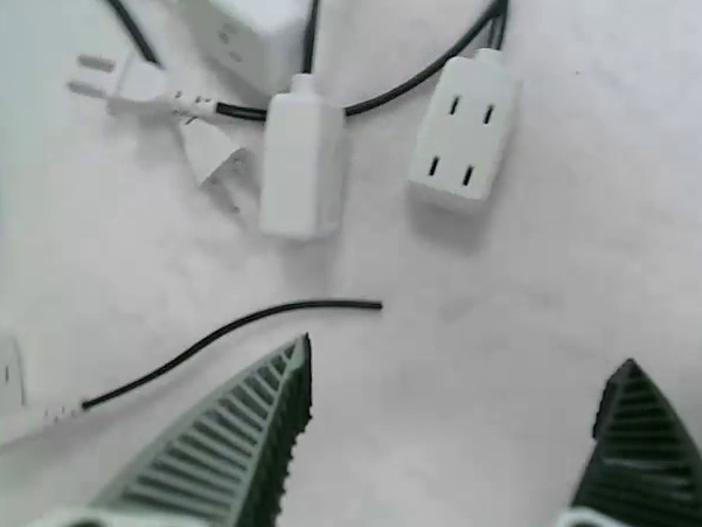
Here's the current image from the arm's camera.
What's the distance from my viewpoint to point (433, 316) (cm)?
20.5 cm
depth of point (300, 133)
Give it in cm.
18.9 cm
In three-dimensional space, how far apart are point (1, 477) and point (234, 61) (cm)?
21.3 cm
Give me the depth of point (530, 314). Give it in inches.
7.9 in
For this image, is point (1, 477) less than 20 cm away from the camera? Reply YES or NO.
NO
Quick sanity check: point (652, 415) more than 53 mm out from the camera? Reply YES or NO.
YES
